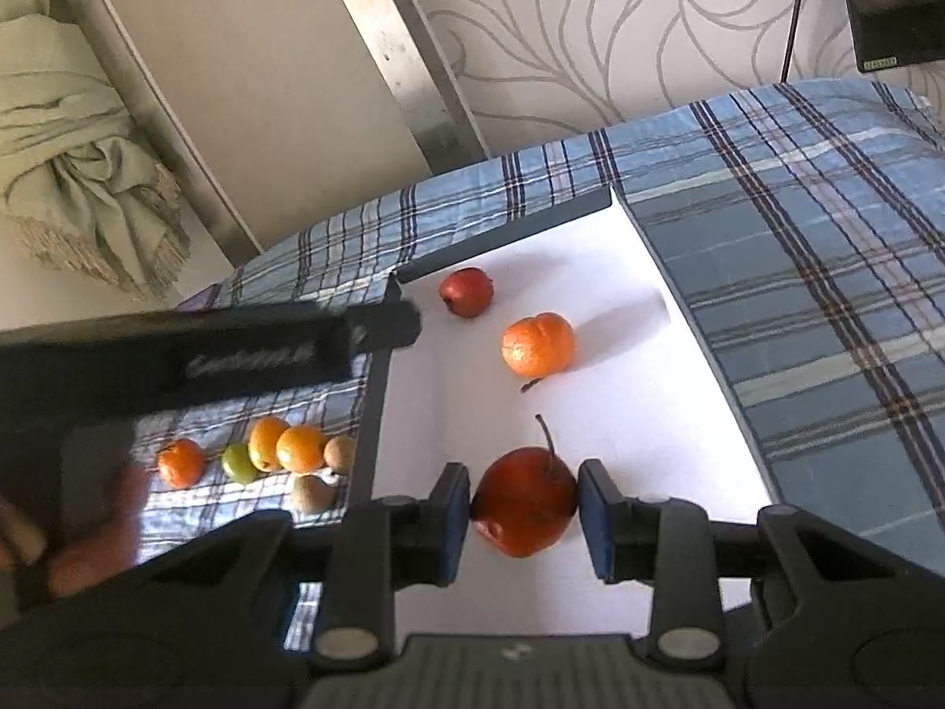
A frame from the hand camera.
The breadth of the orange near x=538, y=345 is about 40 mm.
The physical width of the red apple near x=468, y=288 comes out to 33 mm.
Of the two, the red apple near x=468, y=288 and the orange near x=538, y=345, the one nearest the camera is the orange.
